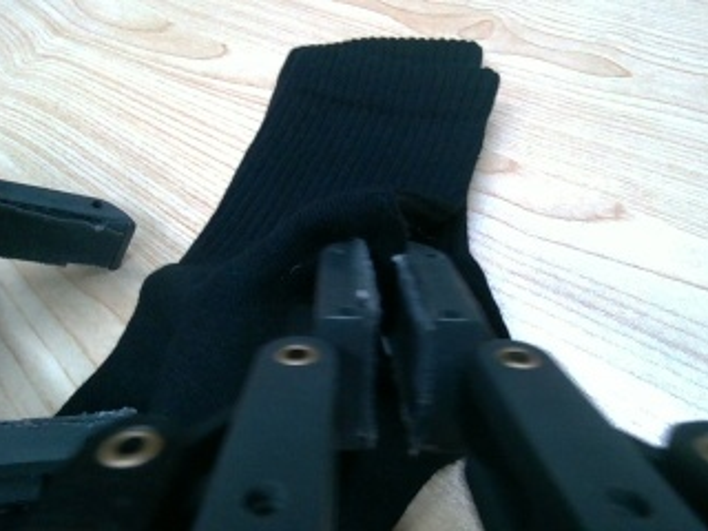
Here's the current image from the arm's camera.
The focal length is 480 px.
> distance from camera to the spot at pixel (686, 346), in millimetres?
117 mm.
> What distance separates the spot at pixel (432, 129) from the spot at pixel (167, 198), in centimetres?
My estimate is 9.3 cm.
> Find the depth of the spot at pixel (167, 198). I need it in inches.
Approximately 6.5 in.
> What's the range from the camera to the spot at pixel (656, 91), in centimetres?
Roughly 16.2 cm from the viewpoint.
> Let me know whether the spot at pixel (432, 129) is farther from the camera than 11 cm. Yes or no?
yes
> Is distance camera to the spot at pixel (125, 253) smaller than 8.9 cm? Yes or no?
no
